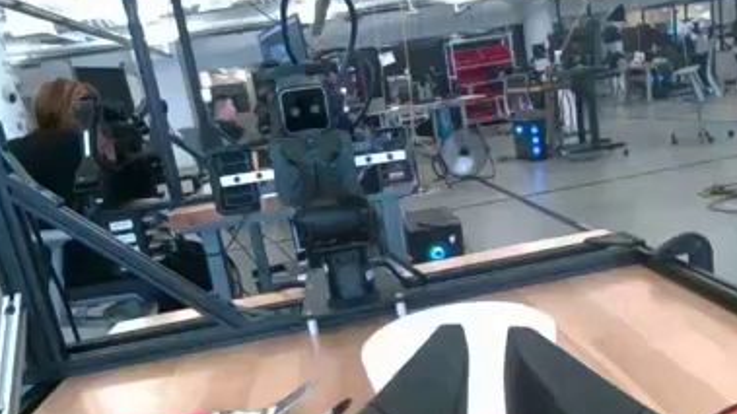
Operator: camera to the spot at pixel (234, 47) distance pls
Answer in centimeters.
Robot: 512.9 cm
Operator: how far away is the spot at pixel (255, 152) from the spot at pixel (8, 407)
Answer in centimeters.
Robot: 38.2 cm
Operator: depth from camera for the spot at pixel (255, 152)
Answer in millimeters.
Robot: 602 mm
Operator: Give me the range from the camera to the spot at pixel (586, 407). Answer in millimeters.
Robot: 70 mm
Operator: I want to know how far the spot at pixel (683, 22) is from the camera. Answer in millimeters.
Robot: 5187 mm
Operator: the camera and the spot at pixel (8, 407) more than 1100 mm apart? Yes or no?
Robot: No
